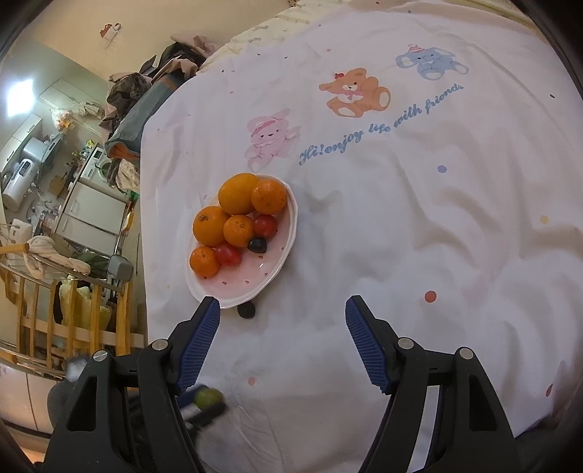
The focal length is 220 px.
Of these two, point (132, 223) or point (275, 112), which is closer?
point (275, 112)

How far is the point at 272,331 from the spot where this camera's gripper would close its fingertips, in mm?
127

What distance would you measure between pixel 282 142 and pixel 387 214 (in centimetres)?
21.3

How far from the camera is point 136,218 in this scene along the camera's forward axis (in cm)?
201.5

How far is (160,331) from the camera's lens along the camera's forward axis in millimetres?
315

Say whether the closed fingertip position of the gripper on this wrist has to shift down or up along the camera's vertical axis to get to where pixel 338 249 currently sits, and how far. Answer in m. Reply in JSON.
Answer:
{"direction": "up", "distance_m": 0.029}

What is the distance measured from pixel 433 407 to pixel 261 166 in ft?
1.246

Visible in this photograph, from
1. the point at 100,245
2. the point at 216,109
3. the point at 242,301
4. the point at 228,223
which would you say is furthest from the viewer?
the point at 100,245

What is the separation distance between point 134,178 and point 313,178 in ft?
2.732

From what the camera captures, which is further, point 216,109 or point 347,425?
point 216,109

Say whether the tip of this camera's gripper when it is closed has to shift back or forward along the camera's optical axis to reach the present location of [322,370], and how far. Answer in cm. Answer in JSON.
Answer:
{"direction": "forward", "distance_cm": 5.1}

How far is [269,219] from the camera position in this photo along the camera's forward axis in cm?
27.7

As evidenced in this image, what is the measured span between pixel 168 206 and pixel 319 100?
0.358 metres

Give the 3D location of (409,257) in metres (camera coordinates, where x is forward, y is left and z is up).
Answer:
(0.185, -0.117, -0.014)

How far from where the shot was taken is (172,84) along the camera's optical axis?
686 millimetres

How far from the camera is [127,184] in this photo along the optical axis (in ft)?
2.538

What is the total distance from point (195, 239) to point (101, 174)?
9.030 feet

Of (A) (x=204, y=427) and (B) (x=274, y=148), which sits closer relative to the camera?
(A) (x=204, y=427)

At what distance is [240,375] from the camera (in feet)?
0.749

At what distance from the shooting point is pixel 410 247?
18.7 cm

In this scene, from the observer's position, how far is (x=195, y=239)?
34.6 cm

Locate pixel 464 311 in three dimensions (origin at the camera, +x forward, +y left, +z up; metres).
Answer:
(0.132, -0.147, -0.057)

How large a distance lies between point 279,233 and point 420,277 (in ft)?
0.569

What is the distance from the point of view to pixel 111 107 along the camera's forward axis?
597 mm

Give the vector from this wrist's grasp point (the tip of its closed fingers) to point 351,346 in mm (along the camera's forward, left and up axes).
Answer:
(49, -60, -57)

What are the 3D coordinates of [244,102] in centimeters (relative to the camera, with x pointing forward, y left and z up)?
(44.4, 9.0, 32.6)

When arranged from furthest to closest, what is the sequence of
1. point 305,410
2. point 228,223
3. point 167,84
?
point 167,84 > point 228,223 > point 305,410
